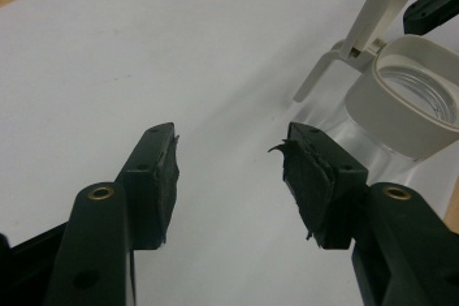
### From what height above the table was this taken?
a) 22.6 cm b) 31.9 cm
a

